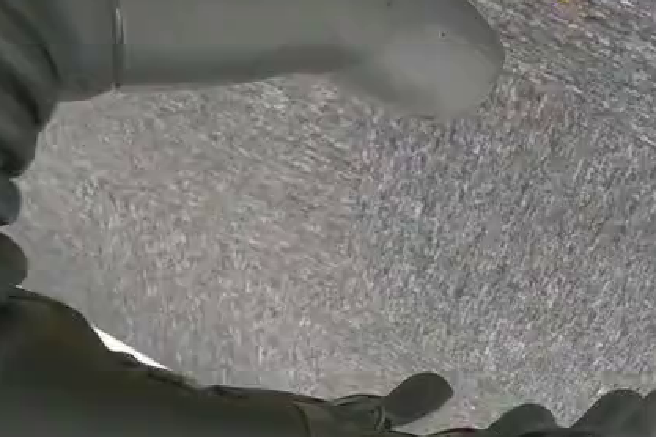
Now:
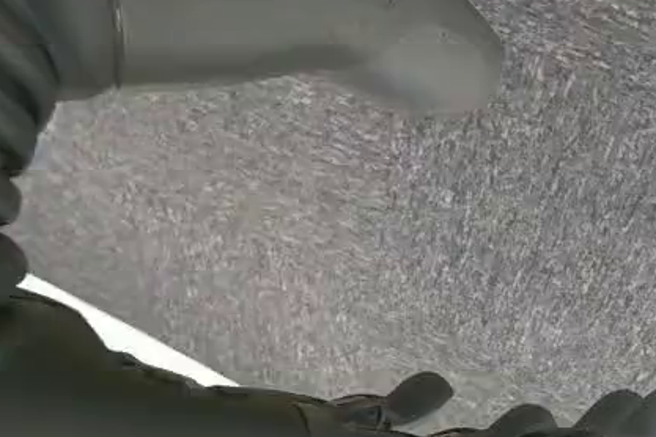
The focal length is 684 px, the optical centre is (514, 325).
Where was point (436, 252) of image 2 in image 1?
[403, 261]
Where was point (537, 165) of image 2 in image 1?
[507, 182]
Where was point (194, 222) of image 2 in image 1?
[157, 220]
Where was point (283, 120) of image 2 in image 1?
[254, 124]
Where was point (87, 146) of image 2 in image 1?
[48, 140]
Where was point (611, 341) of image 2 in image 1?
[573, 356]
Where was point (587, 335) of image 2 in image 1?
[551, 349]
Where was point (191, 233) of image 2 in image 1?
[153, 231]
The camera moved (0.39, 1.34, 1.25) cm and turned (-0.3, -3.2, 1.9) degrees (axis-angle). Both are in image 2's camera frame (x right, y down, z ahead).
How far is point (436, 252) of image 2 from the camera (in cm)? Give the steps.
Match in image 1: (403, 261)
Lens distortion: small
Corrected for the turn = (403, 261) rotated by (0.3, 3.2, -1.9) degrees = (440, 261)
Shift in y = 261 - 252 = 9 px, too small to triangulate
Depth ≈ 98.6 cm
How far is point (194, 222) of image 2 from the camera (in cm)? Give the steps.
Match in image 1: (157, 220)
Lens distortion: small
Corrected for the turn = (157, 220) rotated by (0.3, 3.2, -1.9) degrees = (201, 230)
Shift in y = 230 - 222 = 8 px, too small to triangulate
Depth ≈ 116.5 cm
